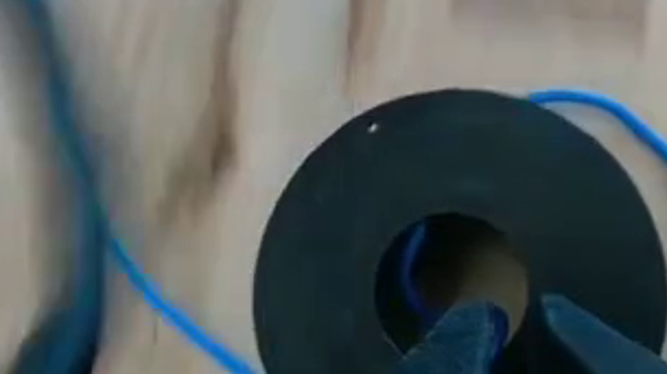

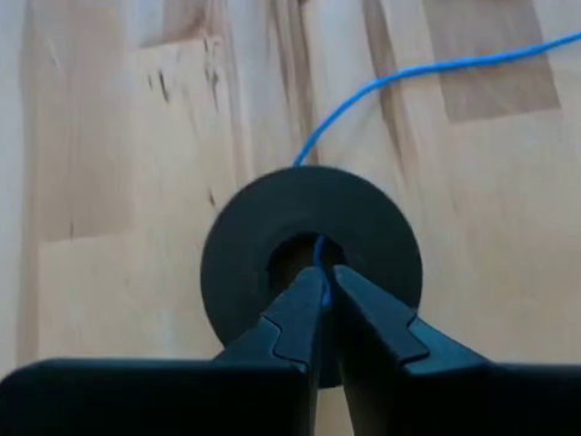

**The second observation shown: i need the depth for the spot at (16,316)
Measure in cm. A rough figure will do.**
The spot at (16,316) sits about 16 cm away.

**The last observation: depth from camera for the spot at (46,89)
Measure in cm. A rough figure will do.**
Maybe 18 cm.

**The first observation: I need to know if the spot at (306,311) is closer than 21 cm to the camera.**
Yes

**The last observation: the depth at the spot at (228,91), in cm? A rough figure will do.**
That's 17 cm.

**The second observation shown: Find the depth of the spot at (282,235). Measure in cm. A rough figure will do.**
Estimated at 12 cm.

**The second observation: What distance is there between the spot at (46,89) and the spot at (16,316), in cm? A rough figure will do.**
Roughly 10 cm in a straight line.

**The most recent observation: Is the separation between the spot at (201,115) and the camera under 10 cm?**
No

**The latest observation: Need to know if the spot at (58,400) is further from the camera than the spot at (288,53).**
No

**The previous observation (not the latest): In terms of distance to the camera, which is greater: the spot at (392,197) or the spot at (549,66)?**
The spot at (549,66), it's more distant.

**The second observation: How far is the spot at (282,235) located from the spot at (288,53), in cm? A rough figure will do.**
Close to 9 cm.

